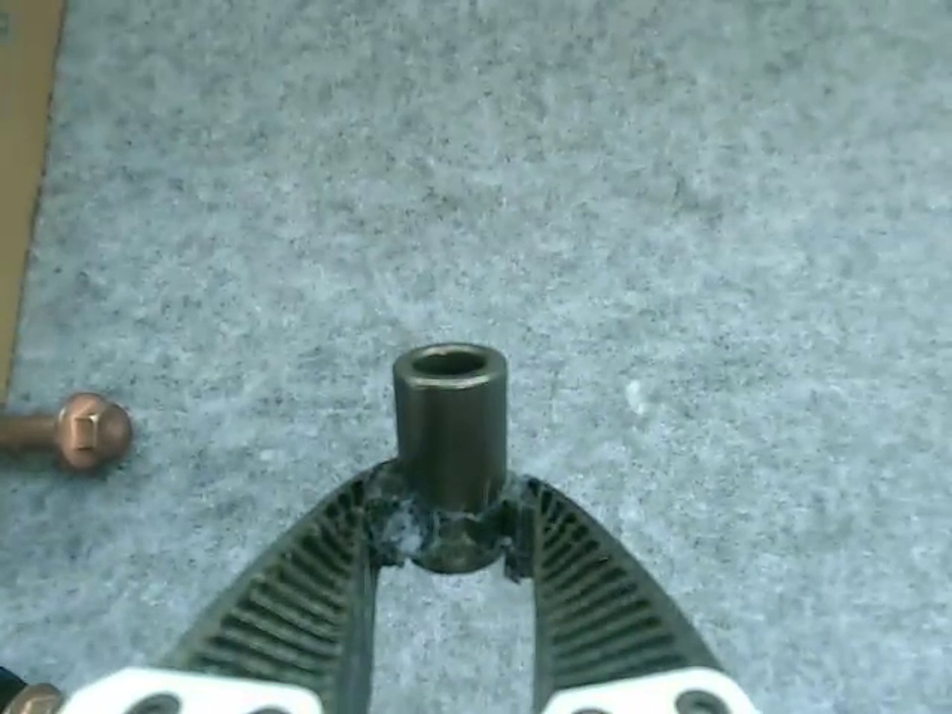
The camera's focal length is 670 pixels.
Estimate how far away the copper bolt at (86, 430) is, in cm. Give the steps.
Real size ~ 3.3 cm
Endpoints: (12, 452), (128, 419)
Size in the image = sqrt((128 - 12)**2 + (452 - 419)**2) = 121 px
Distance = focal length * real size / size in the image = 670 * 3.3 / 121 = 18.3 cm
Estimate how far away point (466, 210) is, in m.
0.199
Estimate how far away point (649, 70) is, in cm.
21.0
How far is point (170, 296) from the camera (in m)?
0.197
